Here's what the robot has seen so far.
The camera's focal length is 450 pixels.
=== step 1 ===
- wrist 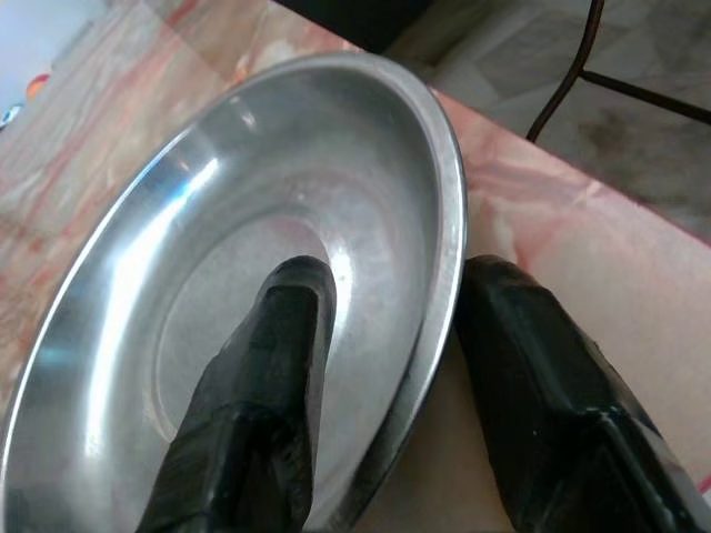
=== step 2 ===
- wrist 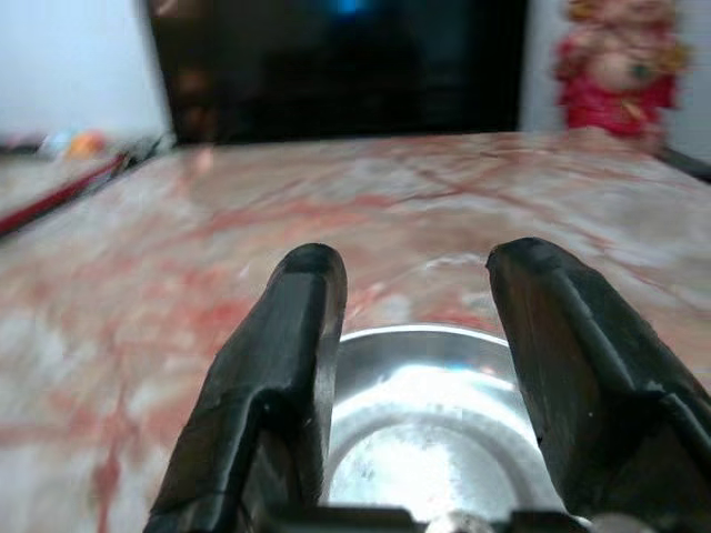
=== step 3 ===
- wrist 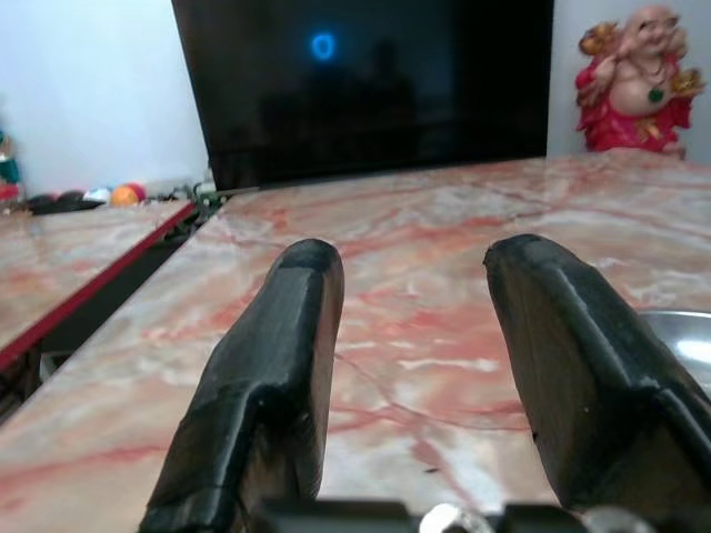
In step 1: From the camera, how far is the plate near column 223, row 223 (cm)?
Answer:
It's roughly 19.2 cm from the lens.
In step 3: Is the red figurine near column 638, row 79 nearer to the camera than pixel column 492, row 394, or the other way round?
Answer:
The nearer one is pixel column 492, row 394.
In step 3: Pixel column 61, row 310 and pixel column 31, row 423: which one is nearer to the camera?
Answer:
The nearer one is pixel column 31, row 423.
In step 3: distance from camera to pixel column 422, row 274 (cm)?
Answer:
The camera is 49.2 cm from pixel column 422, row 274.
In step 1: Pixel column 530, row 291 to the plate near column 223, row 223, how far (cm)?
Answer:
They're about 14.4 cm apart.
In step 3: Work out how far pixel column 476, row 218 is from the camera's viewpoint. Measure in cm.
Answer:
Estimated at 64.2 cm.
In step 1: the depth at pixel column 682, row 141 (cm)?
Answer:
Around 84.3 cm.
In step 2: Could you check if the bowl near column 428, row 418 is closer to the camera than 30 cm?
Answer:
Yes.
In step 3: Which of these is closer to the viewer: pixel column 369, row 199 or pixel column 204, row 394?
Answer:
The nearer one is pixel column 204, row 394.
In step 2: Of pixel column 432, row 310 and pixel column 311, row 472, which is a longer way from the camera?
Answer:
The more distant is pixel column 432, row 310.
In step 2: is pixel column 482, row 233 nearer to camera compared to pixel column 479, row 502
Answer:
No.
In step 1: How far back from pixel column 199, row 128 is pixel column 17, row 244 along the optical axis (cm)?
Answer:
My estimate is 19.2 cm.
